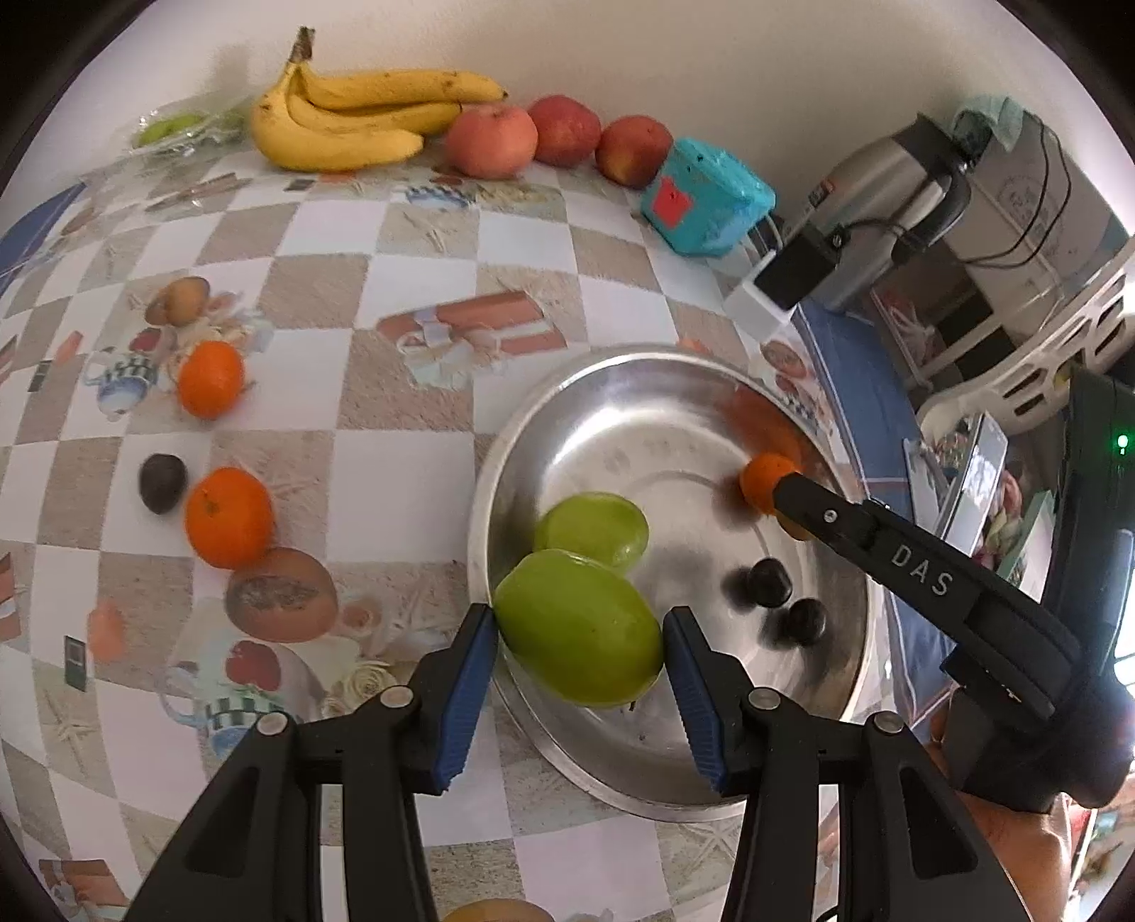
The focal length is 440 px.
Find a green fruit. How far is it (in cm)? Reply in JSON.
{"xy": [581, 628], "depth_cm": 10.4}
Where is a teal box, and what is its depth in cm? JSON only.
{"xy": [703, 200], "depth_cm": 26.6}
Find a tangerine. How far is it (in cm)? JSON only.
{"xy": [230, 520], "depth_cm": 12.1}
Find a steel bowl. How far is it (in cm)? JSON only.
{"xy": [656, 427], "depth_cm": 23.6}
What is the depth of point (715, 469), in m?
0.24
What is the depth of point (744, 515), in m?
0.24
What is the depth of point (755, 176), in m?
0.26
